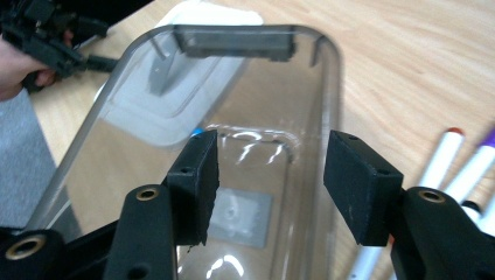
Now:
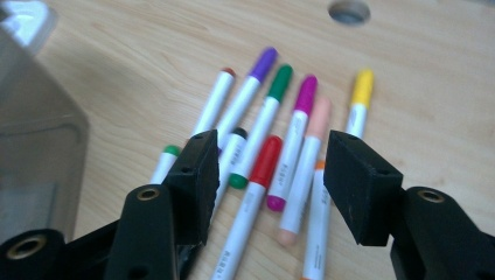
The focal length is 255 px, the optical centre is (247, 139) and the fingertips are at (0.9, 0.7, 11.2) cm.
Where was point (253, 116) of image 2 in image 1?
[483, 189]
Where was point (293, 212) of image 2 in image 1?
out of view
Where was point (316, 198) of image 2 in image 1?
out of view
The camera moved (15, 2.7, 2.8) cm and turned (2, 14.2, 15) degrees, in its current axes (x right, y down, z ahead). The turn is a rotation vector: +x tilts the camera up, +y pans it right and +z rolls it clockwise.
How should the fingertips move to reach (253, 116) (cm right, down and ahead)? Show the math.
Match in image 1: (483, 189)
Lens distortion: small
With the camera's turn undone = (483, 189) rotated by (-2, -14.2, -15) degrees = (392, 144)
Disparity in x = 392 − 253 = 139 px
Pixels from centre = 392 − 247 = 145 px
Depth = (focal length × move right − pixels from centre × move ahead) / disparity = (255 × 15 − 145 × 2.8) / 139 = (3825 − 406) / 139 = 3419 / 139 = 24.6 cm
Right of the camera ≈ 0.7 cm
Down from the camera ≈ -2.3 cm
From the fingertips = (right, down, depth) − fingertips = (0.7, -2.3, 24.6) − (0.9, 0.7, 11.2) = (-0.2, -3.0, 13.4) cm
Between the fingers? no
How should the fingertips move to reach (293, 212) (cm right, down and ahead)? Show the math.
Match in image 1: out of view, so can't triangulate
Depth ≈ 19.2 cm
Right of the camera = (x − centre x) × depth / focal length = (293 − 247) × 19.2 / 255 = 3.5 cm
Down from the camera = (y − centre y) × depth / focal length = (212 − 139) × 19.2 / 255 = 5.5 cm
From the fingertips = (right, down, depth) − fingertips = (3.5, 5.5, 19.2) − (0.9, 0.7, 11.2) = (2.6, 4.8, 8.0) cm
Between the fingers? no
